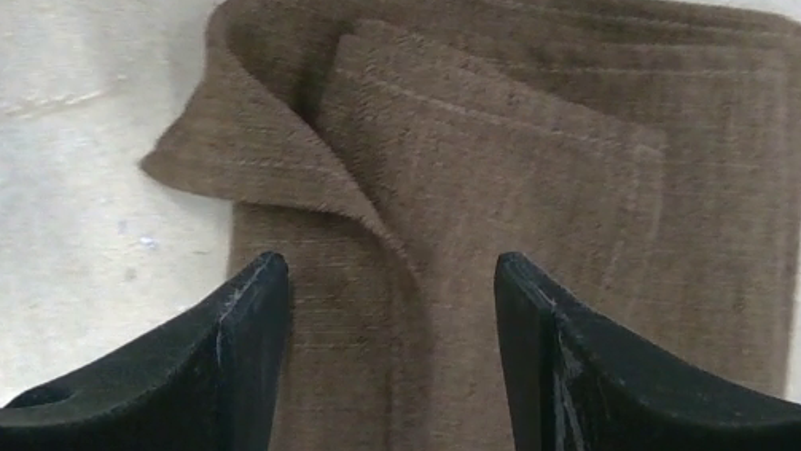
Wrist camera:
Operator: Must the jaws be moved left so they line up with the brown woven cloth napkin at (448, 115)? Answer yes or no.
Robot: no
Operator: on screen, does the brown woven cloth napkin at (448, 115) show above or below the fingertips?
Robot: above
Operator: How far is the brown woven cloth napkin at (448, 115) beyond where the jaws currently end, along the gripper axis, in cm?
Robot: ~3.5 centimeters
